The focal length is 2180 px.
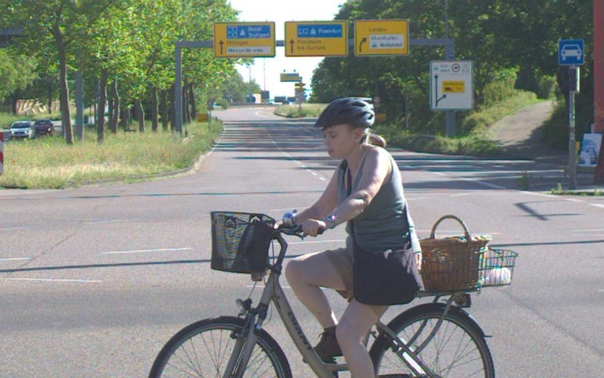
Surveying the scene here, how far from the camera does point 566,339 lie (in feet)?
51.8

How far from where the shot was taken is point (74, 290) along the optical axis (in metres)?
19.7

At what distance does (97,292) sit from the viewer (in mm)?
19497

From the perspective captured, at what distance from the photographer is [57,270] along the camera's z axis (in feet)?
72.8

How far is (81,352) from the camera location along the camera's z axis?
14646mm
